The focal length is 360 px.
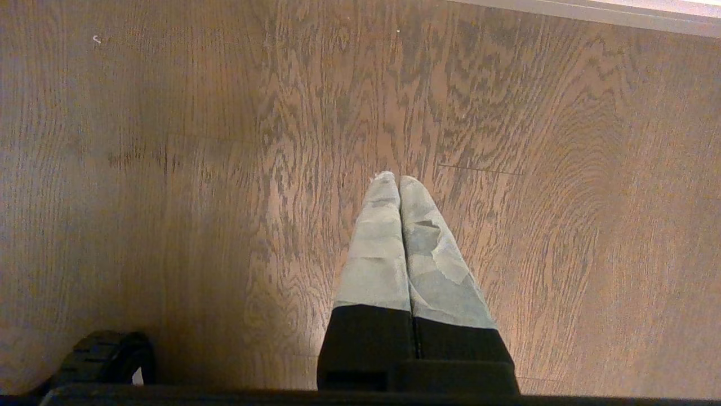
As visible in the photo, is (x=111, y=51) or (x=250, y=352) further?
(x=250, y=352)

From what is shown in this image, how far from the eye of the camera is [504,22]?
491mm

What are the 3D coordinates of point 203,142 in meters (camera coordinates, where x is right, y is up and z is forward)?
(-0.225, 0.089, 0.510)

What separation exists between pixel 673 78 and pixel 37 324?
39.82 inches

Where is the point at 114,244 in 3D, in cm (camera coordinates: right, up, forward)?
(-36.7, -5.7, 53.2)

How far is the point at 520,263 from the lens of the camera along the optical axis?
0.556 meters

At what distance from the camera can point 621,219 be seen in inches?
21.63

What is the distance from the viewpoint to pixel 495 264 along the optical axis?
1.821ft

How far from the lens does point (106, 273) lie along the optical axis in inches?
21.21

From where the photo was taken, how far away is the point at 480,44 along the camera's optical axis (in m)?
0.495

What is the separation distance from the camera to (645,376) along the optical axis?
601 mm

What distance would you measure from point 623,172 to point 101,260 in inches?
31.10

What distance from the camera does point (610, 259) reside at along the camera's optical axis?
22.07 inches

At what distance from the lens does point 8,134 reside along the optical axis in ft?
1.644

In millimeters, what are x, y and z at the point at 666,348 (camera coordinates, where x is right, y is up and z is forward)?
(503, -235, 593)

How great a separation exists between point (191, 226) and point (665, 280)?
74.1 centimetres

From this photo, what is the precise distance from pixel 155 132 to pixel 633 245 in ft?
2.409

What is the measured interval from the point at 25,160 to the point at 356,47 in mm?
494

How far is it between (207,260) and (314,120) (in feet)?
0.856
